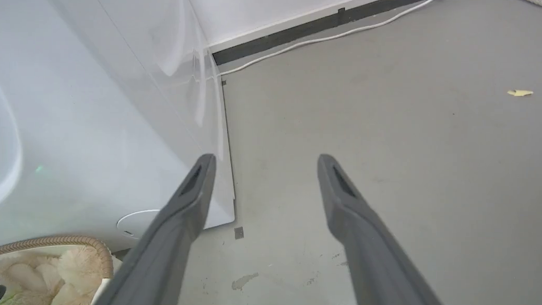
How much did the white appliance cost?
The photo can't tell me that.
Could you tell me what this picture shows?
Two dark gripper fingers reach over a grey floor beside a glossy white appliance, with a basket of fluffy cream material in the corner and a white cable along the wall.
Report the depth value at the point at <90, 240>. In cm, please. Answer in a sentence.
The camera sees the point at <90, 240> at a depth of 33.8 centimetres.
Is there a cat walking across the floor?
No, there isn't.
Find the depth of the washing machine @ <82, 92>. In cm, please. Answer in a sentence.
The camera's distance to the washing machine @ <82, 92> comes out to 20.0 centimetres.
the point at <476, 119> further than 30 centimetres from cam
yep
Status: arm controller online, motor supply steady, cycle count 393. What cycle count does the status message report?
393 cycles
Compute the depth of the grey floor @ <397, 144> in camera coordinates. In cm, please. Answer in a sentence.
The camera is separated from the grey floor @ <397, 144> by 50.7 centimetres.
